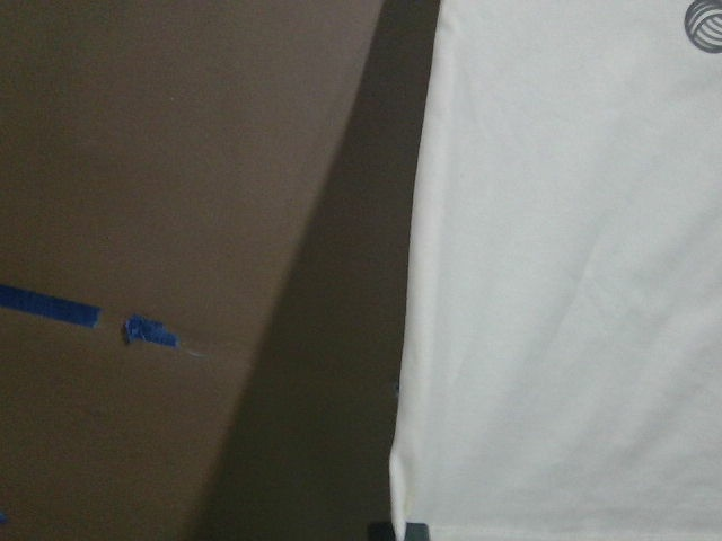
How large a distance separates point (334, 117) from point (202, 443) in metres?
0.176

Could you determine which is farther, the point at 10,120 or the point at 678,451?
the point at 678,451

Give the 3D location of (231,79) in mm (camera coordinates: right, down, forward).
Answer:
(-64, -96, 258)

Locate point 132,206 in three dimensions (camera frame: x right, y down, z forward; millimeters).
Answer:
(-110, -32, 253)

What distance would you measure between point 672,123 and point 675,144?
0.038 ft

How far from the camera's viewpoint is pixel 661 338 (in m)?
0.273

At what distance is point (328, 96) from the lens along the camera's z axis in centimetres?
26.6

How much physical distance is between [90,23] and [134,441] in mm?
201

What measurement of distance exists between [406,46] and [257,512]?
0.250m

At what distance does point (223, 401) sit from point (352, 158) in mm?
139

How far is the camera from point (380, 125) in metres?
0.270

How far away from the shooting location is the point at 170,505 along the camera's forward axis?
0.852 ft

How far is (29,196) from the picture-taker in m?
0.245

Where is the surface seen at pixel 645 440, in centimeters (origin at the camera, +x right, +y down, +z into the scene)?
(14.6, 8.6, 26.9)

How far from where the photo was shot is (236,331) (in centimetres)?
26.1

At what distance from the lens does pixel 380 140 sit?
0.270 m

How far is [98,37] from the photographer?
247mm

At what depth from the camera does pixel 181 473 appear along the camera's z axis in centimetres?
26.0

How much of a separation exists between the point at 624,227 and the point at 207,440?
24.2 centimetres
